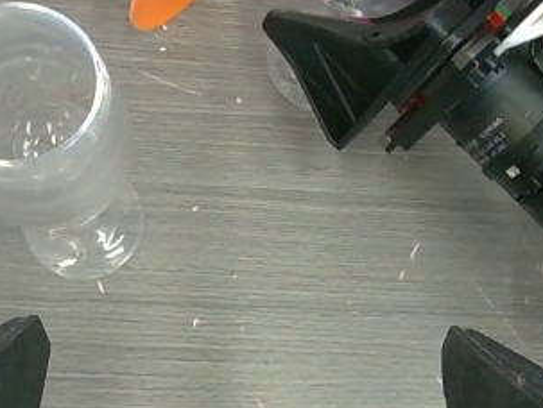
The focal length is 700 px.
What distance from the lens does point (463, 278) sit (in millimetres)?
417

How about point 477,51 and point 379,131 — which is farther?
point 379,131

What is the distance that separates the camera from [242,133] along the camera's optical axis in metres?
0.423

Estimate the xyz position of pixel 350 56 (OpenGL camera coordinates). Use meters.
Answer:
(0.037, 0.069, -0.336)

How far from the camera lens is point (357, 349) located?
1.301 feet

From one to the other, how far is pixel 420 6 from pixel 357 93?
0.162 feet

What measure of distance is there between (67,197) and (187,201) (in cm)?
15.9

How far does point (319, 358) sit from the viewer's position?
0.393m

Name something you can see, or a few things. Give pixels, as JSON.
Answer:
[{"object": "clear glass", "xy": [31, 129]}]

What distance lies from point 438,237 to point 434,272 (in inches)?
0.87

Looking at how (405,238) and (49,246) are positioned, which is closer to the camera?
(49,246)

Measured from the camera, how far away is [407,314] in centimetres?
40.6

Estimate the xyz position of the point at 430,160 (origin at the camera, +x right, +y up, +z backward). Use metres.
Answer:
(0.097, 0.026, -0.434)

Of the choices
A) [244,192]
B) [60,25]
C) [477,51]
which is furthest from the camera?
[244,192]

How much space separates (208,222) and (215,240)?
0.011m

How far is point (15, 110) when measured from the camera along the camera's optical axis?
27.0 cm

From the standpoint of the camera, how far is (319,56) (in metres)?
0.353

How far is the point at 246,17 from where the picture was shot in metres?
0.444
